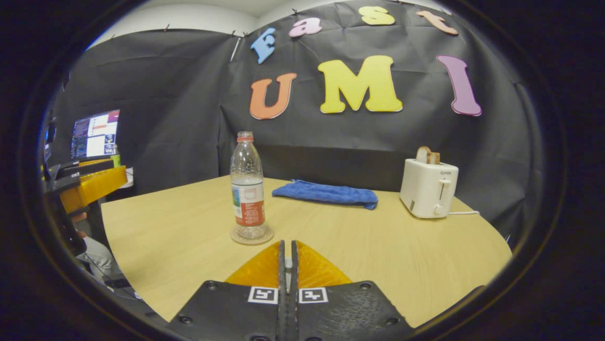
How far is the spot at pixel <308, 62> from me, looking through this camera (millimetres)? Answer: It's roughly 706 millimetres from the lens.
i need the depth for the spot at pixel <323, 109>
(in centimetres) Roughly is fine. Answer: 70 centimetres.
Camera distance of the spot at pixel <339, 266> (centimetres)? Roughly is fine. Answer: 22 centimetres from the camera.
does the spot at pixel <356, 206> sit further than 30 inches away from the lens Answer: no
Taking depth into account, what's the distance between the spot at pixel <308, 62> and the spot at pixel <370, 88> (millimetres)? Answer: Just about 376 millimetres.
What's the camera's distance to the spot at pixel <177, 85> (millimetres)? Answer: Looks like 764 millimetres.
